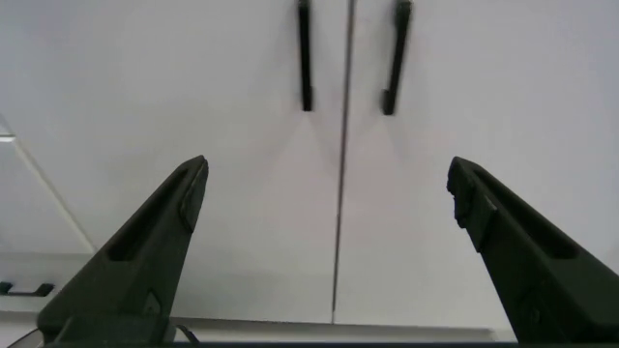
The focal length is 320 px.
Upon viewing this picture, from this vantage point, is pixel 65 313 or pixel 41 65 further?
pixel 41 65

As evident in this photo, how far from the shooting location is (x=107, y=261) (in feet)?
0.236

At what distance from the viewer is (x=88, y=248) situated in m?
0.522

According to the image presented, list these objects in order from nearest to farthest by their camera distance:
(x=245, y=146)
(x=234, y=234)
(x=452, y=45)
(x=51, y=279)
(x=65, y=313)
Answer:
(x=65, y=313) < (x=452, y=45) < (x=245, y=146) < (x=234, y=234) < (x=51, y=279)

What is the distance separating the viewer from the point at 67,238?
1.659 ft

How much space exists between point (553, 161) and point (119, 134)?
498 mm

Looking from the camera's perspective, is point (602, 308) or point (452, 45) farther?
point (452, 45)

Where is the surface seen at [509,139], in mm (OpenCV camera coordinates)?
(213, -36, 336)

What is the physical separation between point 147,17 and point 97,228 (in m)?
0.346

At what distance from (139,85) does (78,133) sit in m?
0.113

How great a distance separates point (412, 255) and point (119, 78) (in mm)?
429

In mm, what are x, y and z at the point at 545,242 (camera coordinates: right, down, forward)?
(64, 18, 85)

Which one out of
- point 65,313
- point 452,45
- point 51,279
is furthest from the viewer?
point 51,279

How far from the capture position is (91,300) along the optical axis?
6.3 centimetres

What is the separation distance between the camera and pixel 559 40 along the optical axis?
10.82 inches

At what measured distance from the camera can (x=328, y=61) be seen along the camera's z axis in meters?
0.301

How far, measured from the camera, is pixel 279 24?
0.287 meters

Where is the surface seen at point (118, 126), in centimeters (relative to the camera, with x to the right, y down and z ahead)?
(-22.4, -5.6, 37.2)

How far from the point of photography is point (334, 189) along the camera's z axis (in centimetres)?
39.4

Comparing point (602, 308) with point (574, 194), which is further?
point (574, 194)

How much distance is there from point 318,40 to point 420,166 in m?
0.181

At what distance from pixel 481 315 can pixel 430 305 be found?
0.093 metres

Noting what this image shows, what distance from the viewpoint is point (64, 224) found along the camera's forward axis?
19.04 inches
